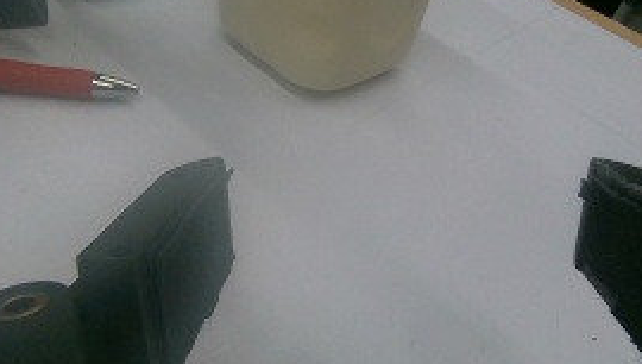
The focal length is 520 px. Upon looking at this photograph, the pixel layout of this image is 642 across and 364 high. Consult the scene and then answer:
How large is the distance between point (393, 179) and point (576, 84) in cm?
17.5

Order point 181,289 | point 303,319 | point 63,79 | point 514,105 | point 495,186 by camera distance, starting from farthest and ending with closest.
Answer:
point 514,105
point 495,186
point 63,79
point 303,319
point 181,289

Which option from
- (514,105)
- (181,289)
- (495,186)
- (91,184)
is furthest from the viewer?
(514,105)

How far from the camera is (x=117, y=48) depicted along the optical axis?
24.0cm

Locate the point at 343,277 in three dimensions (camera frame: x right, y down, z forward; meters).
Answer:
(0.008, 0.032, 0.173)

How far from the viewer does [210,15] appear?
0.909ft

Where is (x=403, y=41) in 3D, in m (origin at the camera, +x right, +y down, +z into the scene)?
(0.041, -0.069, 0.249)

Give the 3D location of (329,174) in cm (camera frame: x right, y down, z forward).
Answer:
(0.4, -0.3, 20.8)

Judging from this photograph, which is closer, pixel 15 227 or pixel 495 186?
pixel 15 227

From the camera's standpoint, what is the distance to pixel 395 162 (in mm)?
221

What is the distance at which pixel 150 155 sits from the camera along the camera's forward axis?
196 mm

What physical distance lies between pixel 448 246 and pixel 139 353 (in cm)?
14.2

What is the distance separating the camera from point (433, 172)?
222 mm

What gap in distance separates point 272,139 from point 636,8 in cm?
161.0

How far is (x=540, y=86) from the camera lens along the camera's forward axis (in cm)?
30.1

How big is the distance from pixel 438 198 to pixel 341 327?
0.076 meters

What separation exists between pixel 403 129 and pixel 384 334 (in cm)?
10.9

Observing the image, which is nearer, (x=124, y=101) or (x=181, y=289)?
(x=181, y=289)

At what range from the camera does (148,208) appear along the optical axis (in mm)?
80

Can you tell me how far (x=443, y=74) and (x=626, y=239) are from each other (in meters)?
0.216

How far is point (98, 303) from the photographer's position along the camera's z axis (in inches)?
2.68

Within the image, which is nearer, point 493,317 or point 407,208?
point 493,317

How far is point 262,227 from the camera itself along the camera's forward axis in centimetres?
18.2
